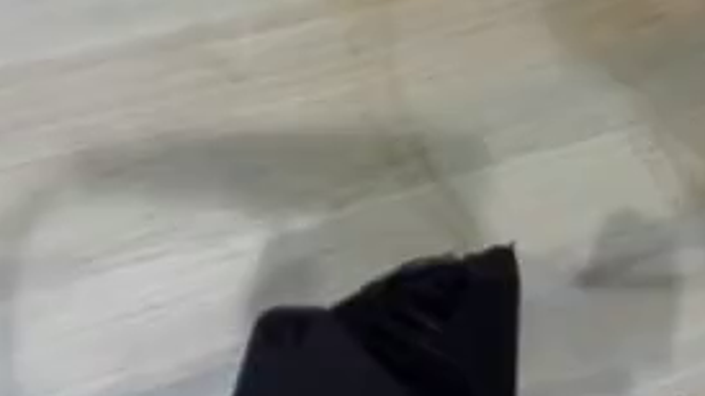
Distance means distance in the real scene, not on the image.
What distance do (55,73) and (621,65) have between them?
0.250 m

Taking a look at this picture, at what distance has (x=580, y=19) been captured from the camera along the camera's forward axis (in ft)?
1.422

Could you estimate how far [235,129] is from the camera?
0.423 meters

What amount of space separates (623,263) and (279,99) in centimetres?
17.7

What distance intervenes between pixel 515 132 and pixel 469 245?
57 mm

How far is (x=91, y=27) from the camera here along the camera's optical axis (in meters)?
0.418

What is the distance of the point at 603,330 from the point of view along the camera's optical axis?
434 mm

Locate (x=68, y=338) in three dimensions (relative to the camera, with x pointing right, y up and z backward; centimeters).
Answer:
(-11.6, -5.9, -41.8)

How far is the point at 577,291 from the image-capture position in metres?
0.433

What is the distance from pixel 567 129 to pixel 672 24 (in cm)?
7.5

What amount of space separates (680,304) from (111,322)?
25.9cm

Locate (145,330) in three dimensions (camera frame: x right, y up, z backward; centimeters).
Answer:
(-8.6, -5.6, -42.0)

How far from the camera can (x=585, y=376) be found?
0.433 meters

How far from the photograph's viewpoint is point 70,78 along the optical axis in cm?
41.8

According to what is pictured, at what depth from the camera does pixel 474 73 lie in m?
0.430

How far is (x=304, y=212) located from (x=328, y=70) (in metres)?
0.064

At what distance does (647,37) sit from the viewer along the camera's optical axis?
1.429 ft

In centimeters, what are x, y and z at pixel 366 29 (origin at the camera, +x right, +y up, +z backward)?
(0.7, 7.6, -42.7)
